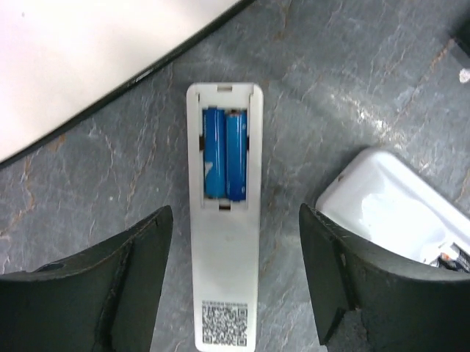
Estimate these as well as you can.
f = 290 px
Is the x-value of the white shell larger than that of the white remote in the image? yes
After turning the picture upside down, would the white shell end up nearer the top edge than the white remote? no
If you sort the white remote and the white shell by x ascending, which is at index 0, the white shell or the white remote? the white remote
